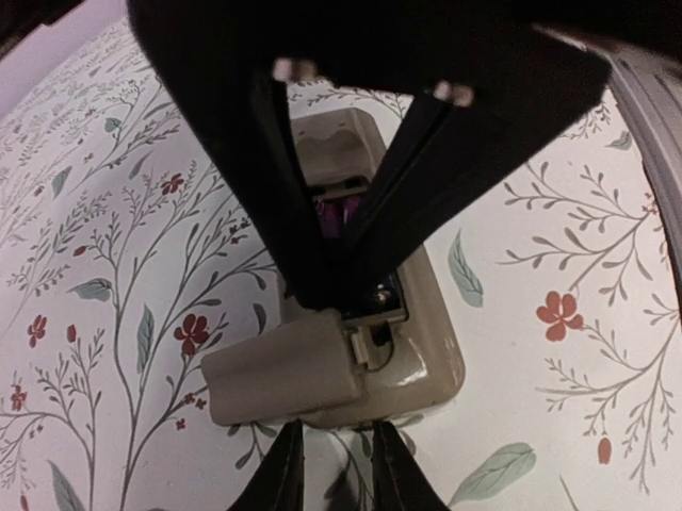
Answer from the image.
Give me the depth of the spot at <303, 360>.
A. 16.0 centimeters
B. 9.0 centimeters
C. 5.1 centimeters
B. 9.0 centimeters
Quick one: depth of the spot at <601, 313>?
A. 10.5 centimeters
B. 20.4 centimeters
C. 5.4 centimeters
A. 10.5 centimeters
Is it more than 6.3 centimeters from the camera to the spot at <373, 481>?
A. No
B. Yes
B. Yes
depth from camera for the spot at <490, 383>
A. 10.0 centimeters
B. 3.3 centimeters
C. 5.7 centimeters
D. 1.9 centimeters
A. 10.0 centimeters
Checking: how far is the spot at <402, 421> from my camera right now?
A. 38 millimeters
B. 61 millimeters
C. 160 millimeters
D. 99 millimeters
D. 99 millimeters
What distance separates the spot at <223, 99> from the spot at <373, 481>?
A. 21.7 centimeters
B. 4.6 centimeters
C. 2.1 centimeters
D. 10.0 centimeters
D. 10.0 centimeters
